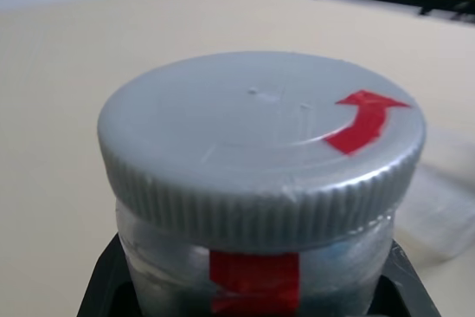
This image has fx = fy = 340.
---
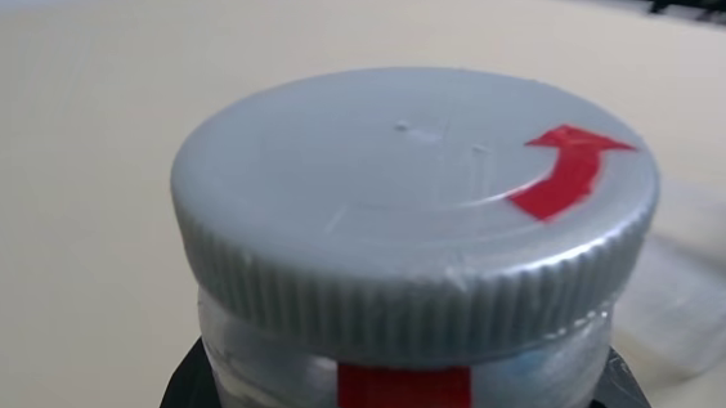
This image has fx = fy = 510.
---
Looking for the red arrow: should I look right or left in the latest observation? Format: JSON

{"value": "right"}

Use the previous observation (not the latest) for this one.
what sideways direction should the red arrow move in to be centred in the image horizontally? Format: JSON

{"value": "left"}

